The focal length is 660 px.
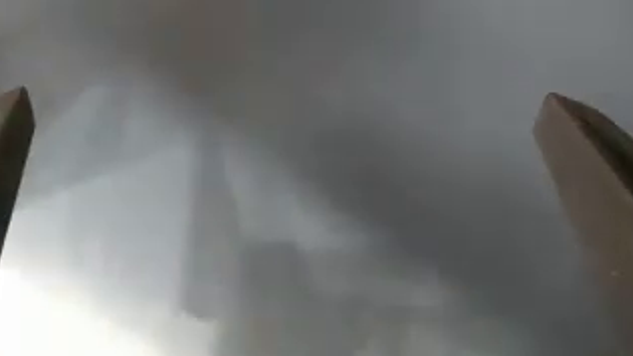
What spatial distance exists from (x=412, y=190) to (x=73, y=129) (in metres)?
0.149

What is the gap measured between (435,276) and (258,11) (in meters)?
0.142

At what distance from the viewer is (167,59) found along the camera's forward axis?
11.47 inches

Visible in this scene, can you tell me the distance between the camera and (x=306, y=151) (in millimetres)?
288

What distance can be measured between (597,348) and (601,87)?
11.1 cm

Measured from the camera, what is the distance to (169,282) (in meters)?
0.261

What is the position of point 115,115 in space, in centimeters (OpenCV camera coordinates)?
(-8.8, -2.7, 27.9)

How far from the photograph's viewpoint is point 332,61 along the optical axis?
303mm

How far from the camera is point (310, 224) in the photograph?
27.8cm

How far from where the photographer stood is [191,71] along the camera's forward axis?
0.292 metres

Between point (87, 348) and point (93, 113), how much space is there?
98mm

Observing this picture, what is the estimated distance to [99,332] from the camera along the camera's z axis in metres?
0.250

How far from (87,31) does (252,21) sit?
0.076 meters

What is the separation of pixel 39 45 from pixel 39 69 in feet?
0.040

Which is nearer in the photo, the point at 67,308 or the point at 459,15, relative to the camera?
the point at 67,308

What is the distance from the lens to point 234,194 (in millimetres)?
277

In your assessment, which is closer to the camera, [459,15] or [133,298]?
[133,298]

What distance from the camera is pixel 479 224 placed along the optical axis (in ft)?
0.952

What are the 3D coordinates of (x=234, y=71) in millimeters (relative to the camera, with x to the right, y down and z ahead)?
(-38, -49, 295)

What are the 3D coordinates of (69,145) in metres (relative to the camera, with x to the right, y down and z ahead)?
(-0.106, -0.014, 0.272)
